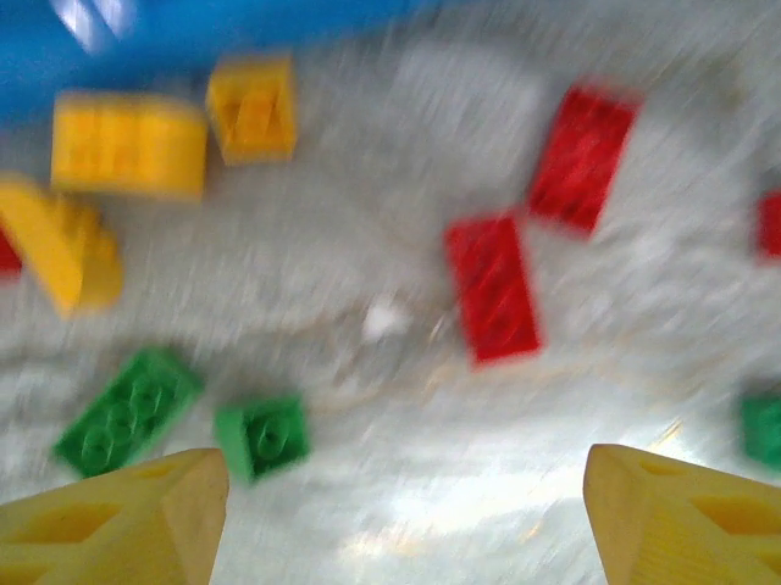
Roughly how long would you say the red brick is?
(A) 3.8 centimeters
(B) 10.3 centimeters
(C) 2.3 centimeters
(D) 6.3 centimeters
D
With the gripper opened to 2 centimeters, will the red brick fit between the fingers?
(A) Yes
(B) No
B
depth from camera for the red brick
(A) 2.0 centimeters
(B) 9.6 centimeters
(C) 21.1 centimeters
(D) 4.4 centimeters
C
